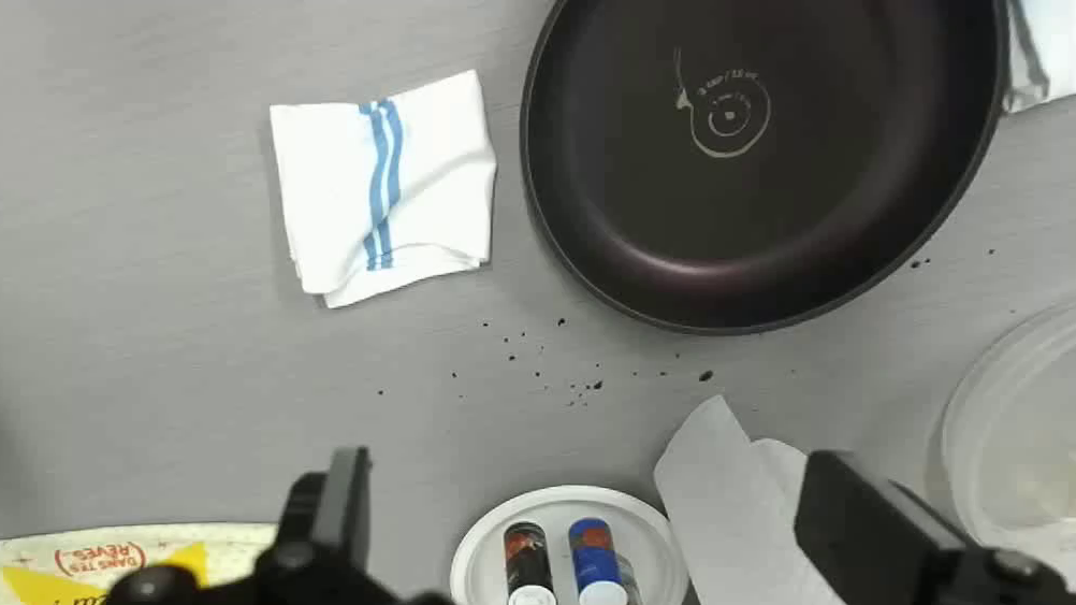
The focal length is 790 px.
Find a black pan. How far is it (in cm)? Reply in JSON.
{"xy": [830, 183], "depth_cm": 58.3}
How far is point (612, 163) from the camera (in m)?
0.587
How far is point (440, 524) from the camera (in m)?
0.761
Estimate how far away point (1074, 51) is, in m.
0.523
